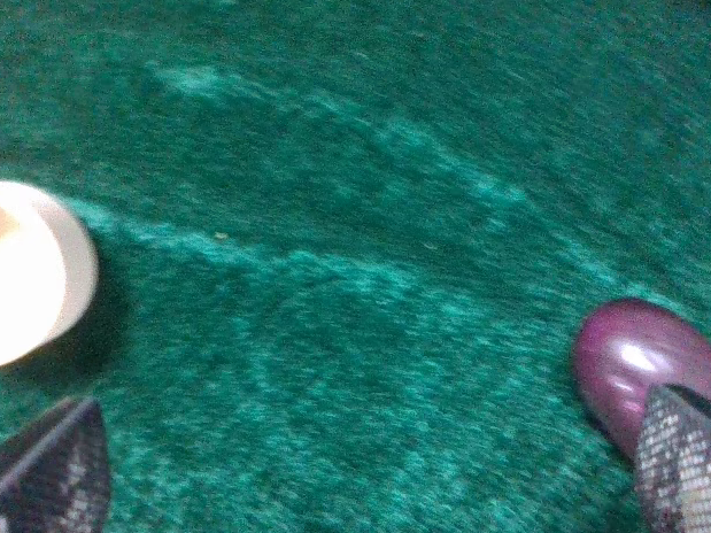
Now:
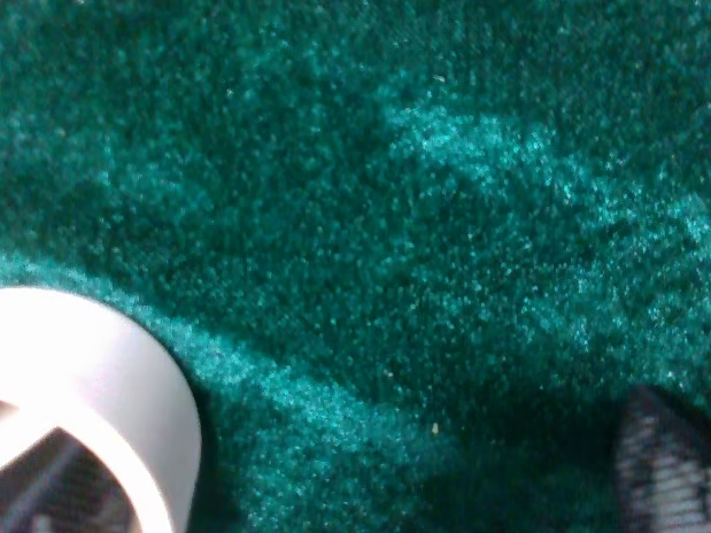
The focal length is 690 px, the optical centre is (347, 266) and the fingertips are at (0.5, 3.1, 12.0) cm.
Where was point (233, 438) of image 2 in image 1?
[118, 263]
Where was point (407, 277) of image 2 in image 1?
[190, 158]
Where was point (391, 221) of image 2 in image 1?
[173, 129]
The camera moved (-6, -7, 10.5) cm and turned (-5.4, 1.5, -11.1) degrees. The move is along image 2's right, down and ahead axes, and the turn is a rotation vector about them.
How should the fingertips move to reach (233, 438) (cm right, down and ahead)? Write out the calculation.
Same point in image 1: (118, 263)
Lens distortion: small
Without the rotation = (118, 263) rotated by (5.4, -1.5, 11.1) degrees = (107, 151)
Disparity in y = 151 - 438 = -287 px
Pixels from centre = 151 - 266 = -115 px
Depth = (focal length * move down - pixels from centre * move ahead) / disparity = (690 * (-7) - (-115) * 10.5) / (-287) = (-4830 - (-1207.5)) / (-287) = -3622.5 / (-287) = 12.6 cm
Right of the camera = (x - centre x) * depth / focal length = (233 - 347) * 12.6 / 690 = -2.1 cm
Down from the camera = (y - centre y) * depth / focal length = (438 - 266) * 12.6 / 690 = 3.1 cm
From the fingertips = (right, down, depth) - fingertips = (-2.1, 3.1, 12.6) - (0.5, 3.1, 12.0) = (-2.6, 0.0, 0.6) cm
Is that point where the fingertips would close? maybe
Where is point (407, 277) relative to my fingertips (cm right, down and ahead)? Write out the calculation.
Same point in image 1: (190, 158)
Lens distortion: small
Without the rotation = (190, 158) rotated by (5.4, -1.5, 11.1) degrees = (198, 59)
Disparity in y = 59 - 277 = -218 px
Pixels from centre = 59 - 266 = -207 px
Depth = (focal length * move down - pixels from centre * move ahead) / disparity = (690 * (-7) - (-207) * 10.5) / (-218) = (-4830 - (-2173.5)) / (-218) = -2656.5 / (-218) = 12.2 cm
Right of the camera = (x - centre x) * depth / focal length = (407 - 347) * 12.2 / 690 = 1.1 cm
Down from the camera = (y - centre y) * depth / focal length = (277 - 266) * 12.2 / 690 = 0.2 cm
From the fingertips = (right, down, depth) - fingertips = (1.1, 0.2, 12.2) - (0.5, 3.1, 12.0) = (0.6, -2.9, 0.2) cm
Is that point where the fingertips would close? no
